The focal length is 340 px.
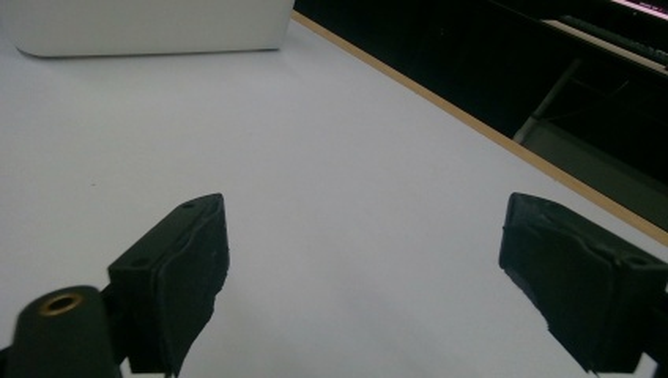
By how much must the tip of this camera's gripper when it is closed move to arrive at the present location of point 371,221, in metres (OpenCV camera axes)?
(0.018, 0.016, 0.131)

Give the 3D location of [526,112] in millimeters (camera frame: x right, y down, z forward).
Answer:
(918, -361, 1614)

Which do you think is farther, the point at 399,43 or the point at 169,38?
the point at 399,43

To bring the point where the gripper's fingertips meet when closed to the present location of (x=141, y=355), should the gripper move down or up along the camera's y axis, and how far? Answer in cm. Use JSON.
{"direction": "down", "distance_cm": 2.5}

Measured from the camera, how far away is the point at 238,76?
0.35 metres

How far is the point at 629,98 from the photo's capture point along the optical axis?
4.536 ft

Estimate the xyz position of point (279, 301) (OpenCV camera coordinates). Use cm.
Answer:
(-2.8, 5.8, 17.7)

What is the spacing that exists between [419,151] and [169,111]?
0.23 meters

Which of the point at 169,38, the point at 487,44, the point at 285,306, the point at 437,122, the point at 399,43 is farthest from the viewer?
the point at 487,44

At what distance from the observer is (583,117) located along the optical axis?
1484mm

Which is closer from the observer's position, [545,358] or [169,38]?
[545,358]

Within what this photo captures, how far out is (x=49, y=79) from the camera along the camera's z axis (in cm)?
25.8

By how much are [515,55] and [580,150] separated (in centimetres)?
53.3

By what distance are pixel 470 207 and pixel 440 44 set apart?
4.635 ft

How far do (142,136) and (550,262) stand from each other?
252mm

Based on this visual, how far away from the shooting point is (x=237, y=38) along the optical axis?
14.87 inches

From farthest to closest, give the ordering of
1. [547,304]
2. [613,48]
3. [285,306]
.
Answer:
[613,48] → [285,306] → [547,304]

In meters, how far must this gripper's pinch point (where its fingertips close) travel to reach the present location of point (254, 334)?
0.09

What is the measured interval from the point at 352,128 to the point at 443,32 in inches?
52.61

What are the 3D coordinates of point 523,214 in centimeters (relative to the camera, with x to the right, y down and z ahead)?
(4.9, 0.7, 8.7)

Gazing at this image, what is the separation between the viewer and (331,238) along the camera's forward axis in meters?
0.22

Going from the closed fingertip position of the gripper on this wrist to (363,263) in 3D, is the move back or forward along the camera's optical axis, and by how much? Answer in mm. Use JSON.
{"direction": "forward", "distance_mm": 100}

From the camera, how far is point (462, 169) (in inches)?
13.43

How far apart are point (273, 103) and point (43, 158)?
0.604 feet

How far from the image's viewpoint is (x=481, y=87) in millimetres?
1813

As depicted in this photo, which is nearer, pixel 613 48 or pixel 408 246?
pixel 408 246

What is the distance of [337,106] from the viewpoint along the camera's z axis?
0.36 m
